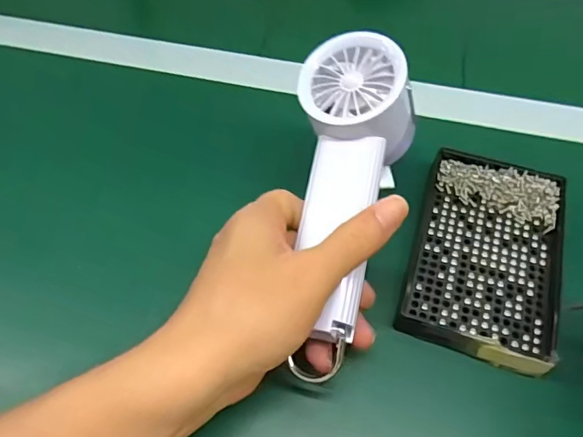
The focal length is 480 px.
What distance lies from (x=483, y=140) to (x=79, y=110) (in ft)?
1.608

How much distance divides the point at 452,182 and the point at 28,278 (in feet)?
1.931

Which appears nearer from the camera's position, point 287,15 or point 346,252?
point 346,252

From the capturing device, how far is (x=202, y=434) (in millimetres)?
263

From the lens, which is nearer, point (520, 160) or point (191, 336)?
point (191, 336)

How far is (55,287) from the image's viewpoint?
26.83 inches

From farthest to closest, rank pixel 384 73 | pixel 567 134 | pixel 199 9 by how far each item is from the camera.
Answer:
pixel 199 9
pixel 567 134
pixel 384 73

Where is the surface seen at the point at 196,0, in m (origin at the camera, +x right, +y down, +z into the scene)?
(-0.206, -0.473, 1.042)

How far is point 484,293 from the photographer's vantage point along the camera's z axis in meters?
0.297

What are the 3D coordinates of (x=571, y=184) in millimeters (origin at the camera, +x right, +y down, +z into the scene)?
(216, -26, 371)

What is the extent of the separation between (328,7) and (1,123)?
973mm

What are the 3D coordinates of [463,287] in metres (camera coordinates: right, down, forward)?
(0.107, 0.043, 0.299)

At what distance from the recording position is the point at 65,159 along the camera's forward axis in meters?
0.630

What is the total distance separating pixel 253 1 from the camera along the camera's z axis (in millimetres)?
1159

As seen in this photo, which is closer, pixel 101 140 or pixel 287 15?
pixel 101 140

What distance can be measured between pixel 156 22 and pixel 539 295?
913 mm

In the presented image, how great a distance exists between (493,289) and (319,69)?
17.2 centimetres

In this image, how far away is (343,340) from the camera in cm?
25.2

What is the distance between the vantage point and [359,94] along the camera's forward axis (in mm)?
276

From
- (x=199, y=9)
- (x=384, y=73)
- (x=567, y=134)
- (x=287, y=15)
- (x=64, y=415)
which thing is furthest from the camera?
(x=287, y=15)

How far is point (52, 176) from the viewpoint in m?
0.631

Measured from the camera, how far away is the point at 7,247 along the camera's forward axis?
0.635 m

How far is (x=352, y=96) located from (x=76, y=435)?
0.217 m
